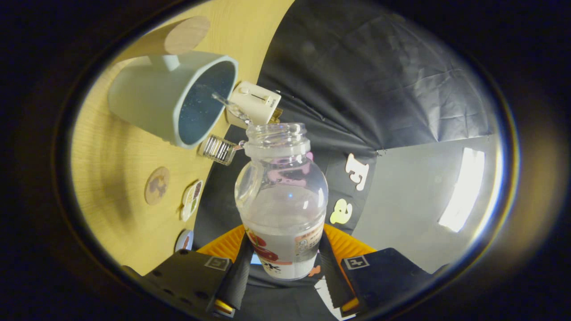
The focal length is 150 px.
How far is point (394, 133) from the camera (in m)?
1.029
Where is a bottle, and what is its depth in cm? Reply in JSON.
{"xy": [282, 201], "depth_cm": 8.4}
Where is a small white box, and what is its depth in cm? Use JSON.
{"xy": [254, 102], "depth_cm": 40.1}
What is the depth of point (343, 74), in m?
0.654
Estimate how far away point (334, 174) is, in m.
1.128
